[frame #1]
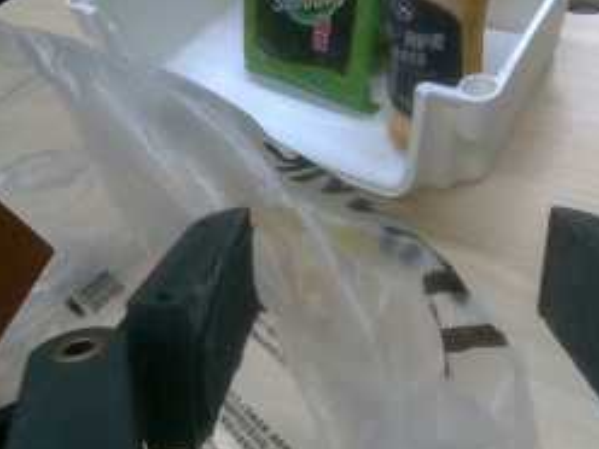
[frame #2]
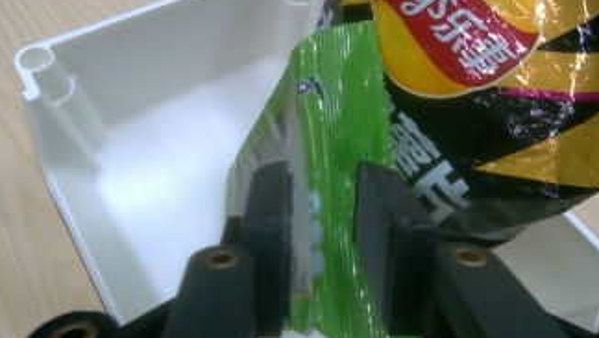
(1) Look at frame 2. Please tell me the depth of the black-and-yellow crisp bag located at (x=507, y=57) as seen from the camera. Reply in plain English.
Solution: It's 12.8 centimeters away.
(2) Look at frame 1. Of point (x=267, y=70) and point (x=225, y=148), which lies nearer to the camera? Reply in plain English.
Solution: The closer one is point (x=225, y=148).
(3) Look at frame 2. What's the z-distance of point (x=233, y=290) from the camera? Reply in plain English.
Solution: The camera is 6.1 centimeters from point (x=233, y=290).
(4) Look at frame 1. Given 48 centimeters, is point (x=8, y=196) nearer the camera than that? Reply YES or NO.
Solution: YES
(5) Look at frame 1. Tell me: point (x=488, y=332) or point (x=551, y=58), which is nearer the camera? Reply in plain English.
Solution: Point (x=488, y=332), it seems.
